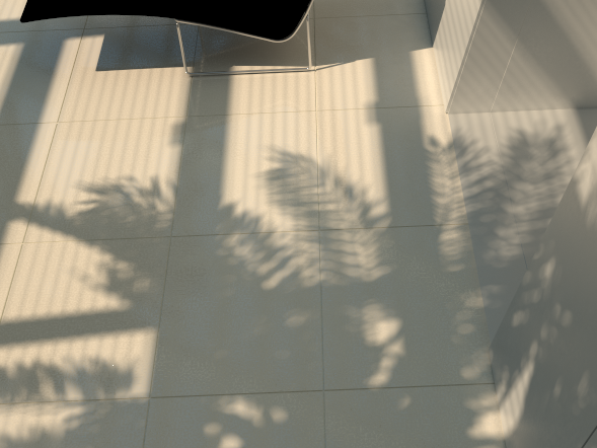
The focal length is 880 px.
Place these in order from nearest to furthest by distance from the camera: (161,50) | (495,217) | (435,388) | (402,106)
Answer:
(435,388), (495,217), (402,106), (161,50)

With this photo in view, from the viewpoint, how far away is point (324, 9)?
6.76 meters

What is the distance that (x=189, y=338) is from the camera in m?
4.40

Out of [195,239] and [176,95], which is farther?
[176,95]

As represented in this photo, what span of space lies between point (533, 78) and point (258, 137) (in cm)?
170

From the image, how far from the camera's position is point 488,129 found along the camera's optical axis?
18.3 ft

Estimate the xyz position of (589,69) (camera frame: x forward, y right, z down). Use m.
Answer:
(5.50, 1.75, -0.91)

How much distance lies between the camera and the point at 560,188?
5.10 metres

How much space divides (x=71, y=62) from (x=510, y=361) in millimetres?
3924

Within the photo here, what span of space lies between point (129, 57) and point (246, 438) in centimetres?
338

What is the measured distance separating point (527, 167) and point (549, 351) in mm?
1997

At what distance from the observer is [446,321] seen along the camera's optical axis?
14.3 ft

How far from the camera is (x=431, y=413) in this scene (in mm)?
3945

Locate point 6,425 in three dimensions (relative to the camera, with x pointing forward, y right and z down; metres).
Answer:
(4.05, -1.35, 0.93)

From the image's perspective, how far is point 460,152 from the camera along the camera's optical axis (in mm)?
5402

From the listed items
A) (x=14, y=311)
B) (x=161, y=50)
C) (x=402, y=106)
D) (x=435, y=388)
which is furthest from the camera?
(x=161, y=50)

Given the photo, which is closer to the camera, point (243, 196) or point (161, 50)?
point (243, 196)

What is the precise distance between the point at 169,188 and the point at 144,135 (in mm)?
566

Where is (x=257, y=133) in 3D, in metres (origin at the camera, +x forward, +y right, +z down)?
(5.67, -0.25, -0.54)

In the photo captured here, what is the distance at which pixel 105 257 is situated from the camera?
4.88 metres

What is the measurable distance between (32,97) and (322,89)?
190 centimetres

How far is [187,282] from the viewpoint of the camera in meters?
4.70

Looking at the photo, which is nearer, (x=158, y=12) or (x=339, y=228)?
(x=339, y=228)
